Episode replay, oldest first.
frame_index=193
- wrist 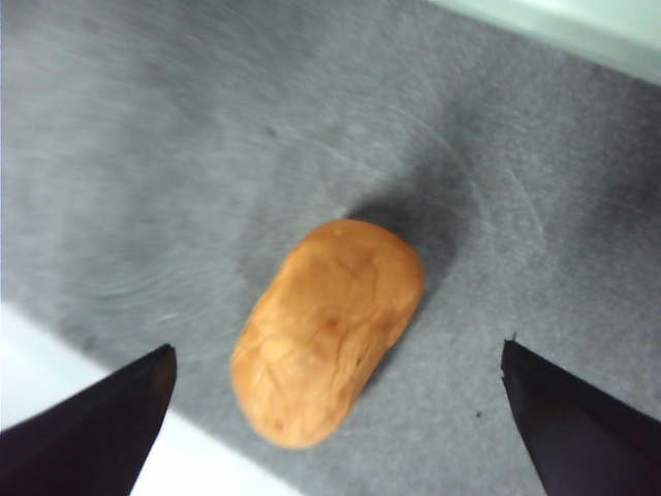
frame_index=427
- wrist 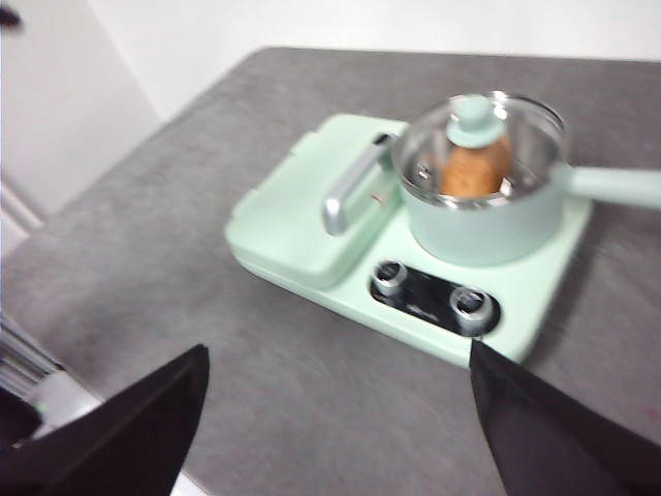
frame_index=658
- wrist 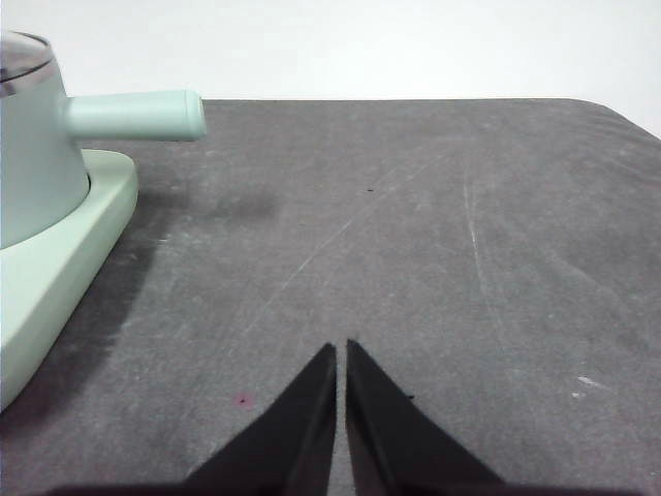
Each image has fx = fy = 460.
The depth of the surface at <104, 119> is 28 cm.
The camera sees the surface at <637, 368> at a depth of 27 cm.
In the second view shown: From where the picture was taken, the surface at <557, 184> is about 40 cm away.
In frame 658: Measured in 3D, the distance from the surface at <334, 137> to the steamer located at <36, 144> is 35 cm.
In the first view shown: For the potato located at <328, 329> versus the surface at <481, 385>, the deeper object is the surface at <481, 385>.
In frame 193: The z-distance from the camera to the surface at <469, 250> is 18 cm.
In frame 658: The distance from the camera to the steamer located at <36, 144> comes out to 26 cm.
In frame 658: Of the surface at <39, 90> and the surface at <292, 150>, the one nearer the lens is the surface at <39, 90>.
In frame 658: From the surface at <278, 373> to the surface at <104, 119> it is 18 cm.
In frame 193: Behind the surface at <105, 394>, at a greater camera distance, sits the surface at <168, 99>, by 12 cm.
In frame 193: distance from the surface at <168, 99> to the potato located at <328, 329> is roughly 14 cm
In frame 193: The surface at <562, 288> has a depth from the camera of 18 cm.
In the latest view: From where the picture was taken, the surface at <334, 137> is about 57 cm away.
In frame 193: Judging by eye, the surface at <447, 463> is 19 cm from the camera.
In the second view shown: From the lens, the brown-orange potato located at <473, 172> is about 43 cm away.
